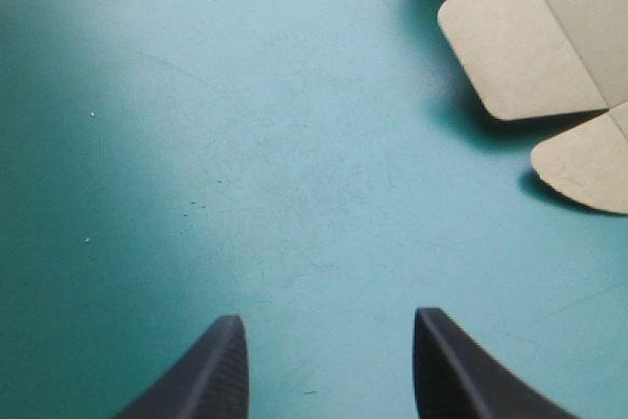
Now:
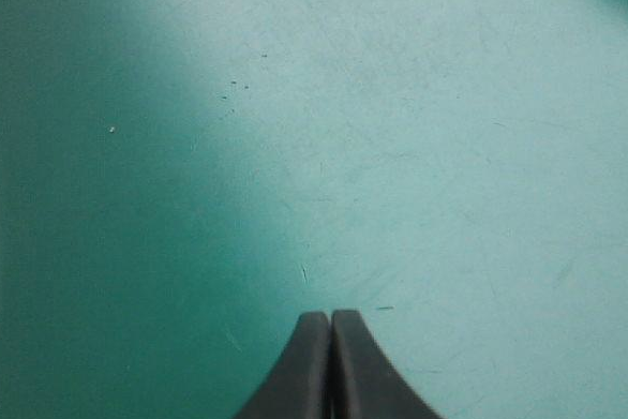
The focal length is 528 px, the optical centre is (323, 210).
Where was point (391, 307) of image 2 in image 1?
[315, 391]
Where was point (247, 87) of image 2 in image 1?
[204, 207]
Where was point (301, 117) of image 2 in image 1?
[248, 233]
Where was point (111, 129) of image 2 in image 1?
[87, 239]
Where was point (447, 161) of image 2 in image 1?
[361, 271]
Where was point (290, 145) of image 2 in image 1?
[238, 255]
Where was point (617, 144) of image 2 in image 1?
[487, 261]
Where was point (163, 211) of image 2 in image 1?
[128, 310]
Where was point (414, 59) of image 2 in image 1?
[338, 189]
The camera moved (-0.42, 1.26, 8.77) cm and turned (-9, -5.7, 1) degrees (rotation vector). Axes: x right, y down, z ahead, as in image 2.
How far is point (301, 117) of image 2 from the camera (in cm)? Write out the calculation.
In image 1: (248, 233)
Lens distortion: small
Corrected for the turn = (248, 233) rotated by (9, 5.7, -1) degrees = (301, 151)
Shift in y = 151 − 117 = 34 px
Pixels from centre = 151 − 210 = -59 px
Depth = (focal length × move down − pixels from centre × move ahead) ÷ shift = (528 × 1.26 − (-59) × 8.77) ÷ 34 = (665.28 − (-517.43)) ÷ 34 = 1182.71 ÷ 34 = 34.8 cm
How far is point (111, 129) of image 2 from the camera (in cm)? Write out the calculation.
In image 1: (87, 239)
Lens distortion: small
Corrected for the turn = (87, 239) rotated by (9, 5.7, -1) degrees = (147, 160)
Shift in x = 147 − 111 = 36 px
Pixels from centre = 147 − 323 = -176 px
Depth = (focal length × move right − pixels from centre × move ahead) ÷ shift = (528 × (-0.42) − (-176) × 8.77) ÷ 36 = (-221.76 − (-1543.52)) ÷ 36 = 1321.76 ÷ 36 = 36.7 cm
